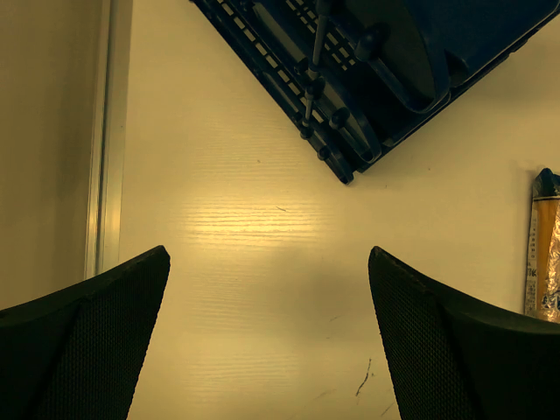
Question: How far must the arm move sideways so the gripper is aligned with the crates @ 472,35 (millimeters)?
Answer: 90 right

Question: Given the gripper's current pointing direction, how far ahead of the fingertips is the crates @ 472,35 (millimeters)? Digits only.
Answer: 74

